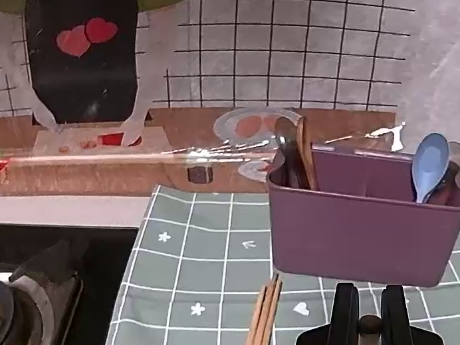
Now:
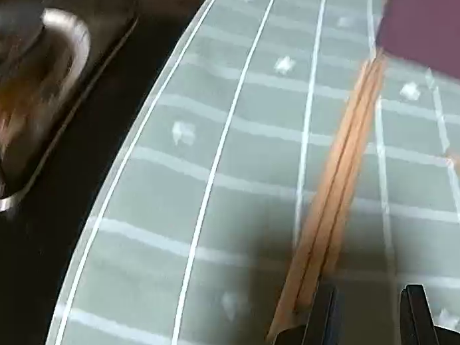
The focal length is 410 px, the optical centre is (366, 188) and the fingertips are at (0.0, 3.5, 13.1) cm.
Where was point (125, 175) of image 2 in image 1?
out of view
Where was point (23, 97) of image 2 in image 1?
out of view
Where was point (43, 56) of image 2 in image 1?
[21, 326]
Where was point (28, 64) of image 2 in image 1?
[12, 338]
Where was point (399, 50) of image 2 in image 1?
[291, 269]
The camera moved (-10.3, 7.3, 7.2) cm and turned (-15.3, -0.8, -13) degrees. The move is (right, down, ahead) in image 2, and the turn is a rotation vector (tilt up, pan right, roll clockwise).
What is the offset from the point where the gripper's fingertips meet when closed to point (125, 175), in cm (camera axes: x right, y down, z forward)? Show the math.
Same point in image 1: out of view, so can't triangulate
Depth by eye ~ 18.5 cm
Right of the camera ~ -12.4 cm
Down from the camera ~ -0.6 cm
From the fingertips = (right, down, depth) - fingertips = (-12.4, -0.6, 18.5) - (0.0, 3.5, 13.1) = (-12.4, -4.1, 5.4) cm
Between the fingers? no
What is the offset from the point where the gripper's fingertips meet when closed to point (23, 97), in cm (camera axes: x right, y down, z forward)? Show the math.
Same point in image 1: out of view, so can't triangulate
Depth by eye ~ 19.0 cm
Right of the camera ~ -22.1 cm
Down from the camera ~ -5.9 cm
From the fingertips = (right, down, depth) - fingertips = (-22.1, -5.9, 19.0) - (0.0, 3.5, 13.1) = (-22.1, -9.4, 5.9) cm
Between the fingers? no
